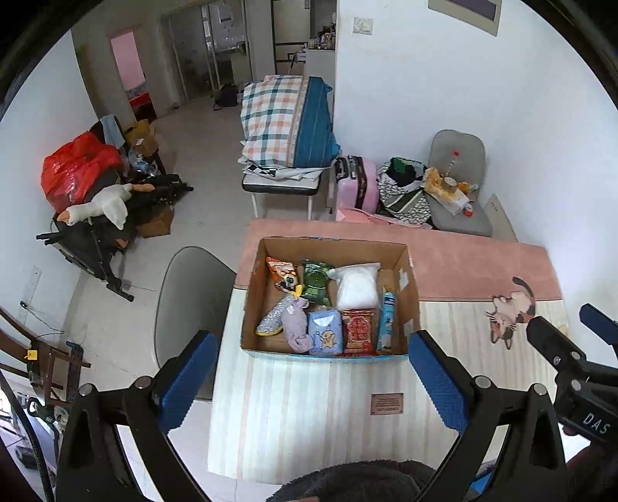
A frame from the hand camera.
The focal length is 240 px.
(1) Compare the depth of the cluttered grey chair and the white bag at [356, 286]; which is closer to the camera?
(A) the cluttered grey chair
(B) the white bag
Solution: B
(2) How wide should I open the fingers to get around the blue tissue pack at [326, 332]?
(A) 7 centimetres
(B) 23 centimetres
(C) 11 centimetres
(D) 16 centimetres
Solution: A
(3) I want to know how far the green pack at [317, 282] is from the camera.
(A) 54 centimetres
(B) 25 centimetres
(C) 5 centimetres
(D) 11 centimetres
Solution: A
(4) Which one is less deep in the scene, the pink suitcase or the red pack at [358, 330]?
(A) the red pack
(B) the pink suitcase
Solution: A
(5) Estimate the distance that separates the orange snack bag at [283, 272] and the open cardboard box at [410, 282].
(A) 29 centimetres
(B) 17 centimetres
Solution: A
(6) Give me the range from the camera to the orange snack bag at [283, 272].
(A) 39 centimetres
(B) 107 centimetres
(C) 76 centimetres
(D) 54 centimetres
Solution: D
